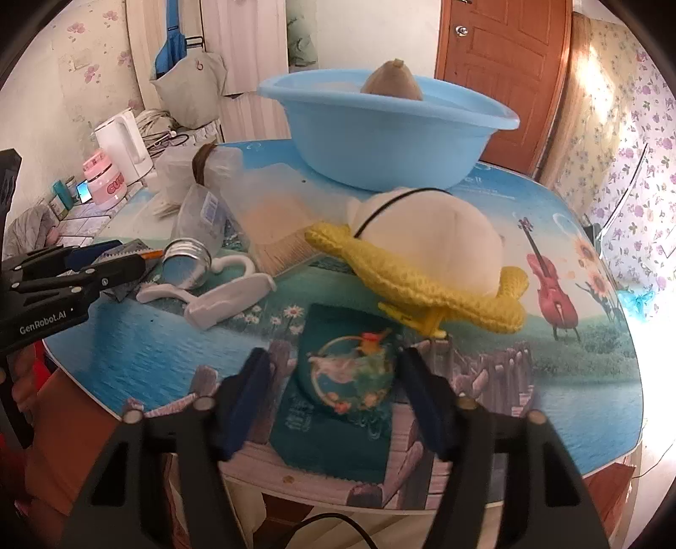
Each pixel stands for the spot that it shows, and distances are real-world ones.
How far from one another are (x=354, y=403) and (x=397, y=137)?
0.534 ft

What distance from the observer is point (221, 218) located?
0.18 metres

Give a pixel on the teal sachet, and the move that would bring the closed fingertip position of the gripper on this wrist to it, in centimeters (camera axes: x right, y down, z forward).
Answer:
(338, 422), offset (0.0, 2.5, -2.5)

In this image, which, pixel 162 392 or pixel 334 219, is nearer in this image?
pixel 162 392

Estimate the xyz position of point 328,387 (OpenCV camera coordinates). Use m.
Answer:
(-0.003, 0.047, 0.111)

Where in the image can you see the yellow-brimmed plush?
(427, 236)

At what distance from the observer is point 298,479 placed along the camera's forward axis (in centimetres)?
9.0

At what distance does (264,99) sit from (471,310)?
3.661 feet

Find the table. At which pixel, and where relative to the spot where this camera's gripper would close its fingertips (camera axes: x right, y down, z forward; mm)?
(126,338), offset (-142, -1, 2)

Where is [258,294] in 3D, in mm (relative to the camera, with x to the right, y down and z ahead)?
(-43, 6, 141)

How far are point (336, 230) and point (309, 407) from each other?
8.2 centimetres

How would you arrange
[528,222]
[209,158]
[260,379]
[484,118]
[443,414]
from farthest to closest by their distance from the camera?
1. [528,222]
2. [209,158]
3. [484,118]
4. [260,379]
5. [443,414]

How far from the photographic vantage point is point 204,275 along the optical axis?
14.6 centimetres

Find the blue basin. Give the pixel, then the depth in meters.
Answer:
[380,135], 0.153 meters

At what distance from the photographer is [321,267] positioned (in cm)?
16.5

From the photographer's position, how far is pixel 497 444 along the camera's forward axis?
0.189 ft

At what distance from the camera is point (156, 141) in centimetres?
67.6

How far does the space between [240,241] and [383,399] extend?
14.5 centimetres

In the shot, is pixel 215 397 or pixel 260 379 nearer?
pixel 215 397

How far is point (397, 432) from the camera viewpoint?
104 millimetres

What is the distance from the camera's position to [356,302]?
148 mm
